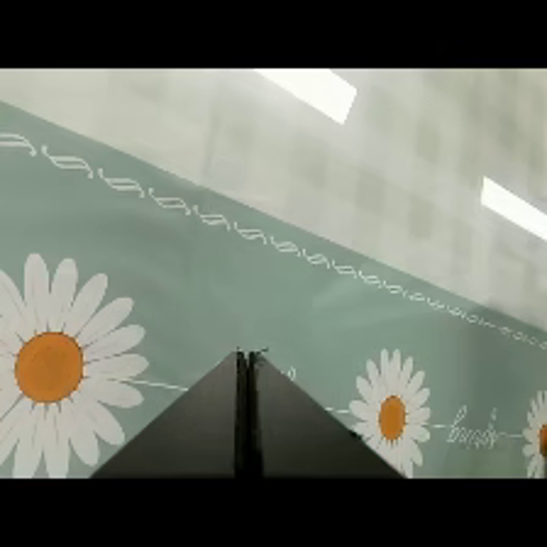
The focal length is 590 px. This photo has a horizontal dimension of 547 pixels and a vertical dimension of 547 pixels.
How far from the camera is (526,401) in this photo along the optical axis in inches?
27.21

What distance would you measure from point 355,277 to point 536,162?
0.401m

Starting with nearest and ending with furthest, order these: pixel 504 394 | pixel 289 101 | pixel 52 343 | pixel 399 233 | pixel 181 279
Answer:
1. pixel 52 343
2. pixel 181 279
3. pixel 289 101
4. pixel 399 233
5. pixel 504 394

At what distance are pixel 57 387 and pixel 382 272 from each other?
306mm

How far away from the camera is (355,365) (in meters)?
0.490

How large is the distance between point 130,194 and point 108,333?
8.6 cm

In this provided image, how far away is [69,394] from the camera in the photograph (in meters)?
0.325

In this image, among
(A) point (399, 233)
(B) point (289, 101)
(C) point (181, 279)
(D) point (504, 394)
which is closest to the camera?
(C) point (181, 279)

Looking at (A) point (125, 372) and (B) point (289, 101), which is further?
(B) point (289, 101)

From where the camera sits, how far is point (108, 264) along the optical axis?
1.133 feet

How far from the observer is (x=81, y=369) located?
33.0 cm

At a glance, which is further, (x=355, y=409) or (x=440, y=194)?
(x=440, y=194)

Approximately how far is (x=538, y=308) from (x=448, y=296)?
0.208m

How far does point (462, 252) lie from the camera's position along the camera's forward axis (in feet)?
2.021

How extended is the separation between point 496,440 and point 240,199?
423mm

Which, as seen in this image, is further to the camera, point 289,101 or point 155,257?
point 289,101

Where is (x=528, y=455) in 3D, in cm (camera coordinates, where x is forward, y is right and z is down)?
(68.6, 32.0, 20.2)

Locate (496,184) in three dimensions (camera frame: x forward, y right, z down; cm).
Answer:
(67.6, 27.9, -11.4)

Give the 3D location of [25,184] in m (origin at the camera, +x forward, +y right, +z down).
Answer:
(0.316, -0.123, -0.053)

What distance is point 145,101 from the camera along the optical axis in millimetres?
369

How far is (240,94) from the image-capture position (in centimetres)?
42.2

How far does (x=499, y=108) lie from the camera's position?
2.269ft

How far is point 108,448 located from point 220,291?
125mm
